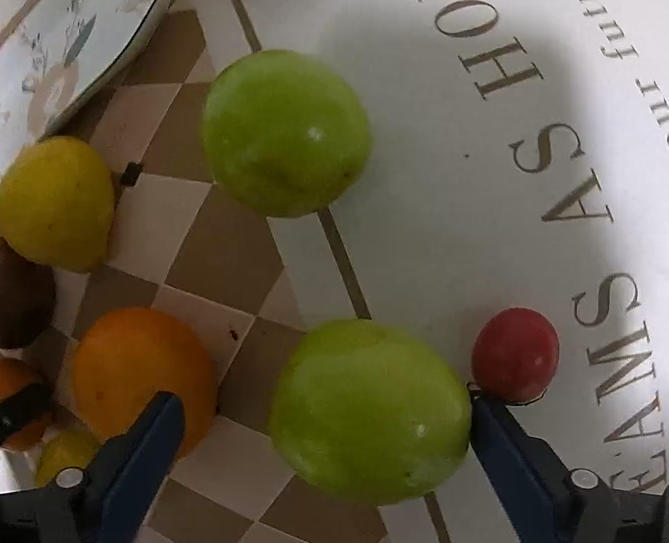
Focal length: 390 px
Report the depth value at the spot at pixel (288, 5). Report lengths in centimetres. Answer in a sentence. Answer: The z-distance from the camera to the spot at pixel (288, 5) is 14.4 centimetres.
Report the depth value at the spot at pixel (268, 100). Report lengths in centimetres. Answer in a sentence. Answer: The z-distance from the camera to the spot at pixel (268, 100) is 9.4 centimetres.
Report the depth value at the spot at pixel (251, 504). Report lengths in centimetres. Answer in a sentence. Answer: The z-distance from the camera to the spot at pixel (251, 504) is 14.3 centimetres.
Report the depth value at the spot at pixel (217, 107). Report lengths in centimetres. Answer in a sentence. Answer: The z-distance from the camera to the spot at pixel (217, 107) is 9.9 centimetres.
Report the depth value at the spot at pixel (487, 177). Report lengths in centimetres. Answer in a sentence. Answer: The z-distance from the camera to the spot at pixel (487, 177) is 12.1 centimetres.
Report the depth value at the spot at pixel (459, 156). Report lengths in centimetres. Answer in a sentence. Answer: The z-distance from the camera to the spot at pixel (459, 156) is 12.4 centimetres.
